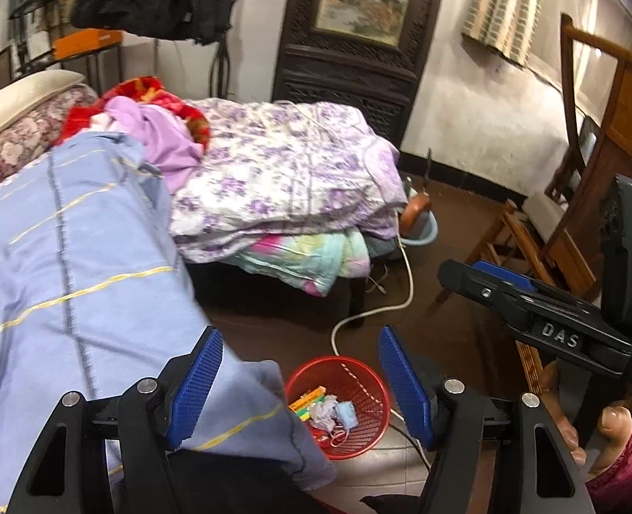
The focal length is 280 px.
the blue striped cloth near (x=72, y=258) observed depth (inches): 7.6
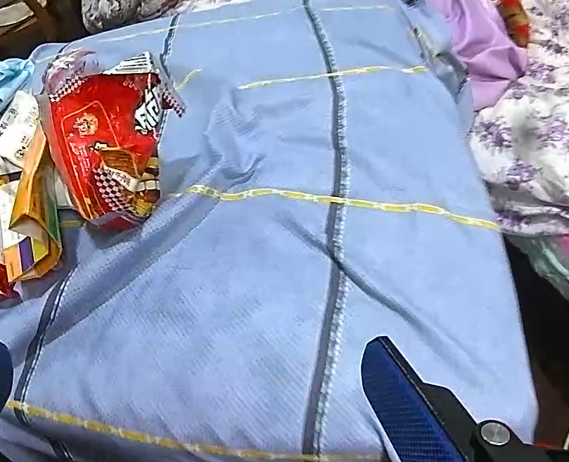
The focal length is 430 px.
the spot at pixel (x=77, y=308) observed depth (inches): 8.9
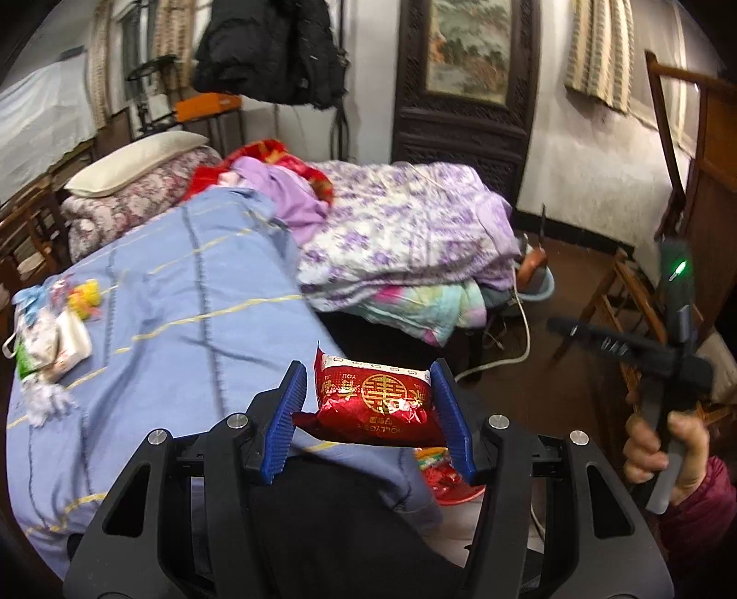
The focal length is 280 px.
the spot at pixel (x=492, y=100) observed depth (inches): 35.0
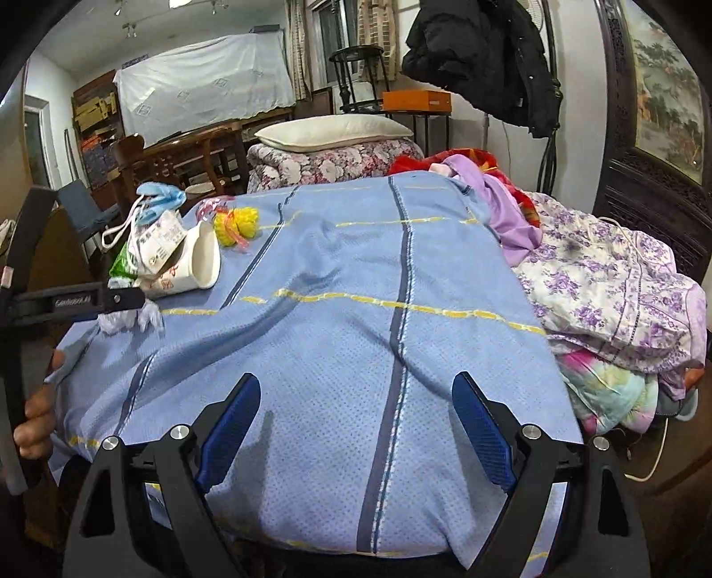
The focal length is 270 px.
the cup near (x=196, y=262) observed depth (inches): 8.3
